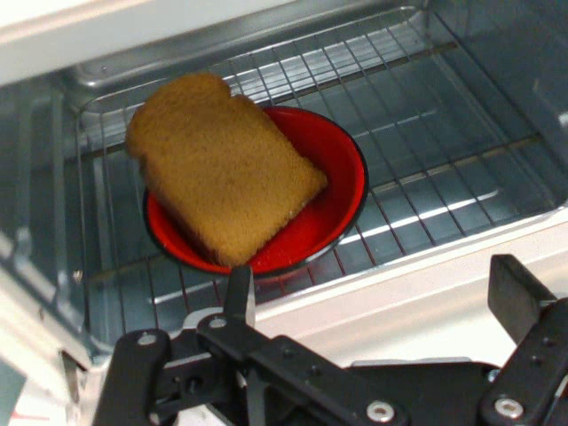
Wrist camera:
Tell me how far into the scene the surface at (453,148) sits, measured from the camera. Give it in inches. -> 18.7 inches
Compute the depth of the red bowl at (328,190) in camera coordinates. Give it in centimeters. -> 40.9 centimeters
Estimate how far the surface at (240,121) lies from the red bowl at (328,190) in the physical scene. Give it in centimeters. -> 8.5 centimeters
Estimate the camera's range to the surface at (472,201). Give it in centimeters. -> 43.5 centimeters
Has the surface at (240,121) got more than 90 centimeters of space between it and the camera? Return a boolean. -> False
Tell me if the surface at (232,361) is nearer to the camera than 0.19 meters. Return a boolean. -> True
